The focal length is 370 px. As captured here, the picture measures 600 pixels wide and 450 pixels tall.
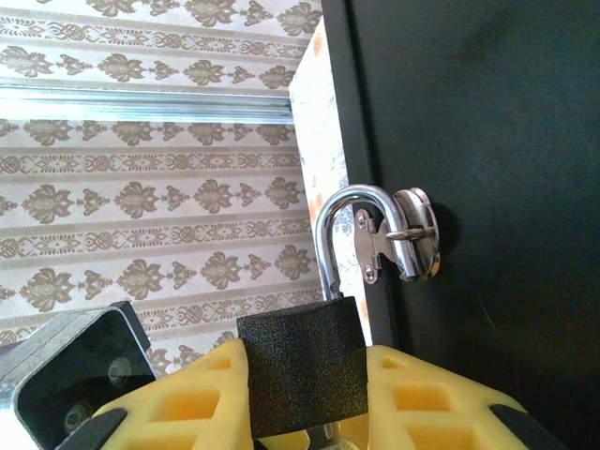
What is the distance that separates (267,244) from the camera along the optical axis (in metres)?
0.702

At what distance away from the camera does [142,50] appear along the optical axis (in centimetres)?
57.7

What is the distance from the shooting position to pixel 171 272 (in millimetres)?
634

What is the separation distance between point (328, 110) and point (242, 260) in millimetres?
309

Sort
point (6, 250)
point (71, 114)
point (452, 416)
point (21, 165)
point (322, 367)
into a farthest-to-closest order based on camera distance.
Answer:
1. point (71, 114)
2. point (21, 165)
3. point (6, 250)
4. point (322, 367)
5. point (452, 416)

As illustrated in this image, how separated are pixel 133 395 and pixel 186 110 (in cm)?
71.2

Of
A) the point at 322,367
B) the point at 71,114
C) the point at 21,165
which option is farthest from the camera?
the point at 71,114

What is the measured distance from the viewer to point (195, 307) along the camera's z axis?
24.80 inches

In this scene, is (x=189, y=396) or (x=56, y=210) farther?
(x=56, y=210)

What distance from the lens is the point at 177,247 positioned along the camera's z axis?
0.649 m

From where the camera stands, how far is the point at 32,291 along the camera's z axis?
0.564 metres

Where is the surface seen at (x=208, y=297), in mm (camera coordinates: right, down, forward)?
(-165, 128, 641)

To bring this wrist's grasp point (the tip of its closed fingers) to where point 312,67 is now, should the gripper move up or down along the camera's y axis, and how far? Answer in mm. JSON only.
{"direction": "up", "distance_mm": 291}

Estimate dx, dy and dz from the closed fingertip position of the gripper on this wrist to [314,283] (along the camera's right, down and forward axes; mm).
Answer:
(22, 78, 615)

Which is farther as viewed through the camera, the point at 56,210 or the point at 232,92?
the point at 232,92

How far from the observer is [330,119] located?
0.544 meters

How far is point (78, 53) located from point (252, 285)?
0.469m

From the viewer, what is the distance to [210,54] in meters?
0.613

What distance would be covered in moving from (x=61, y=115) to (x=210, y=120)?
260mm

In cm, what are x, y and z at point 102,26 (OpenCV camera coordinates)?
(-28.9, -28.6, 52.3)

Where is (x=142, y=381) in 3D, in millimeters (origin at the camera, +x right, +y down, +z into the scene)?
(-59, 57, 133)

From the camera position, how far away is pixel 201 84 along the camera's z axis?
2.240ft

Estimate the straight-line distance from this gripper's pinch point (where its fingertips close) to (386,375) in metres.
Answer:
0.026

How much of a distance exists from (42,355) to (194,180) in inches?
24.00

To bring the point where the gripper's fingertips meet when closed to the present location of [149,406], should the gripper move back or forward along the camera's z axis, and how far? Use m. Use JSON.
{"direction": "back", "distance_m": 0.029}

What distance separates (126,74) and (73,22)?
11.9 centimetres

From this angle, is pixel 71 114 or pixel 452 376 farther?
pixel 71 114
